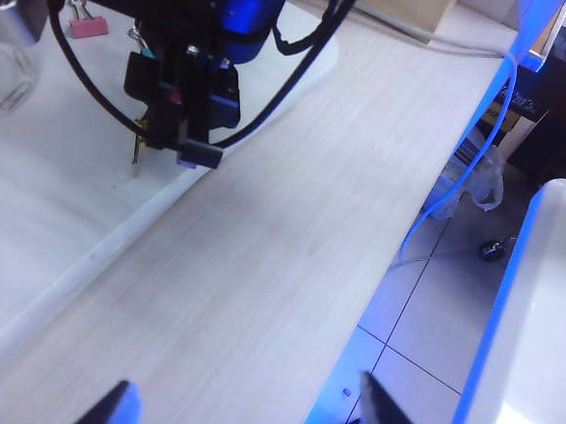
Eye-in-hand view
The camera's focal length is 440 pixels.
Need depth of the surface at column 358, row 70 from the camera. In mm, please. 471 millimetres from the camera.
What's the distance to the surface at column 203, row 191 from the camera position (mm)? Around 357 millimetres.
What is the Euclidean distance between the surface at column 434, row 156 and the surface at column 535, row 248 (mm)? They're about 120 millimetres apart.
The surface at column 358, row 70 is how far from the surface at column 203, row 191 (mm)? About 229 millimetres apart.
